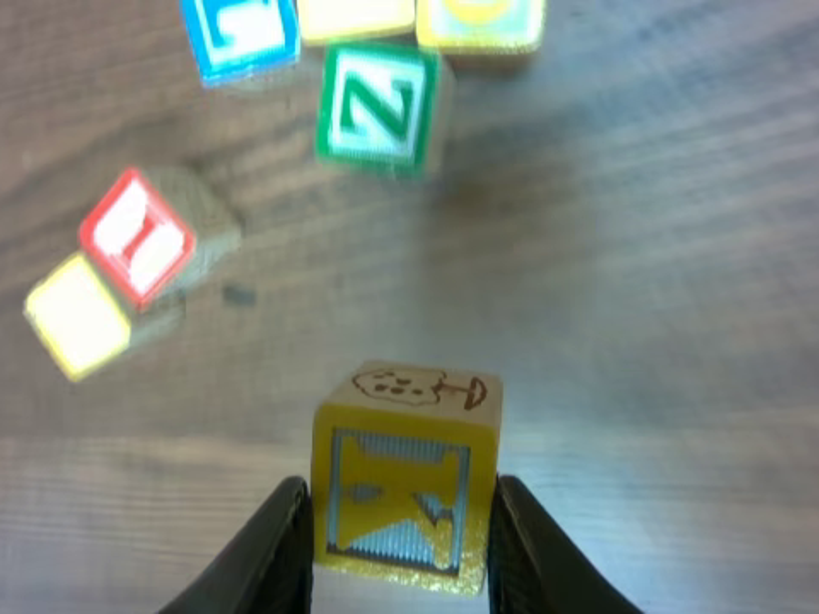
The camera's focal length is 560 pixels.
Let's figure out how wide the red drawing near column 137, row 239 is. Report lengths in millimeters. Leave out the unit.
31
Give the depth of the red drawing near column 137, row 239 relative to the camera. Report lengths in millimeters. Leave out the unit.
163
